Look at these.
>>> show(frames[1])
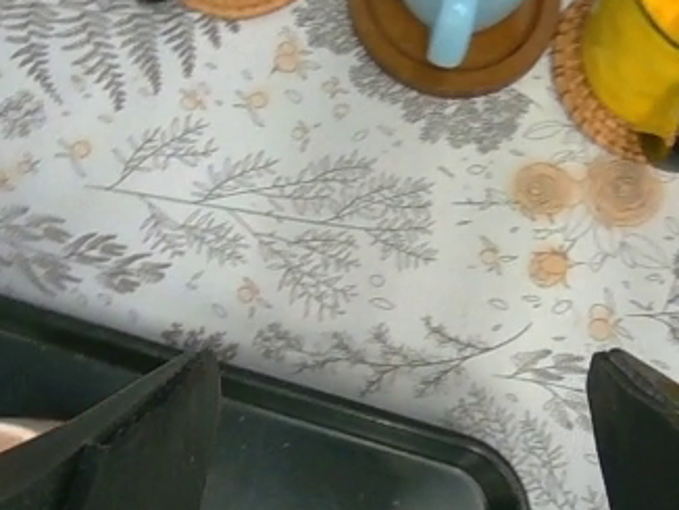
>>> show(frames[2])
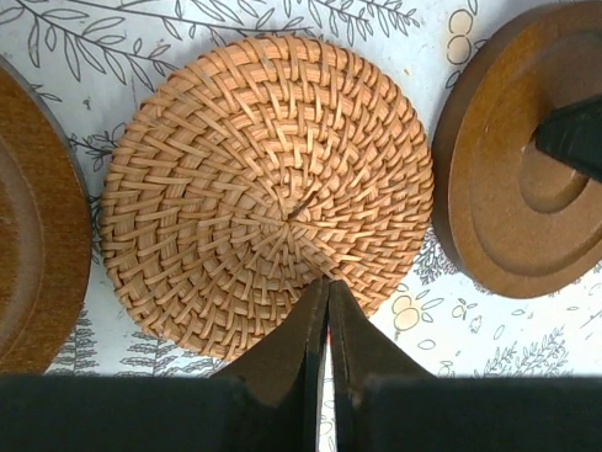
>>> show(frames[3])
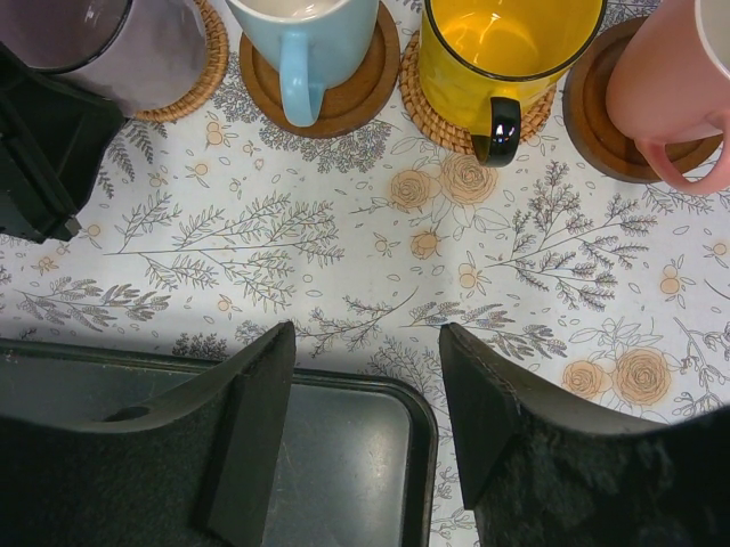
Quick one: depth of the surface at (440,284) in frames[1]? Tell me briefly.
Looks like 38.9 cm.
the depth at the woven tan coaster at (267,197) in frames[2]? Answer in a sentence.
I'd estimate 13.2 cm.
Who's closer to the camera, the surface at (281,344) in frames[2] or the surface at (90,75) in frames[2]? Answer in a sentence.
It looks like the surface at (281,344) in frames[2] is nearer.
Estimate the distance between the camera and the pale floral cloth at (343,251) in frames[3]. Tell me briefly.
30.9 cm or so.
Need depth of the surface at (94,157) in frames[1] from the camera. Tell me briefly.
Looks like 40.4 cm.
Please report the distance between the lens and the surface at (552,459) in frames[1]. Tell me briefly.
Around 37.2 cm.
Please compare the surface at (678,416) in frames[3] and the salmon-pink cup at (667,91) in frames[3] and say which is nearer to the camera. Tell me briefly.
The salmon-pink cup at (667,91) in frames[3].
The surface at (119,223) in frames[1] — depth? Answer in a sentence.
I'd say 39.7 cm.
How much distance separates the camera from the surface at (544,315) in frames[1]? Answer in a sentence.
The camera is 38.5 cm from the surface at (544,315) in frames[1].
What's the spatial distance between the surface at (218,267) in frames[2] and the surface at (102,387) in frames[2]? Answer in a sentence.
It comes to 10.0 cm.
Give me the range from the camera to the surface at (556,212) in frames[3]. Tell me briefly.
Maybe 30.5 cm.
